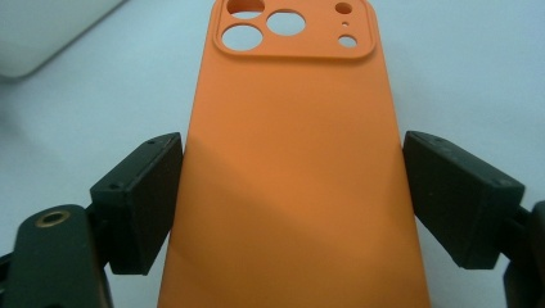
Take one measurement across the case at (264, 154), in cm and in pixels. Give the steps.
Physical size ≈ 6.3 cm
Opposite edges: (185, 154), (401, 154)
Size in the image = 401 - 185 = 216 px
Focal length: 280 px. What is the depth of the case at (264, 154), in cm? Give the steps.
Distance = focal length * physical size / size in the image = 280 * 6.3 / 216 = 8.2 cm
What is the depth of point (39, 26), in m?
0.223
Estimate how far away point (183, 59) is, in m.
0.204
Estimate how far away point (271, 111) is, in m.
0.087
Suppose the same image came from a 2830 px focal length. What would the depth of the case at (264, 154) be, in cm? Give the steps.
Distance = focal length * physical size / size in the image = 2830 * 6.3 / 216 = 82.5 cm
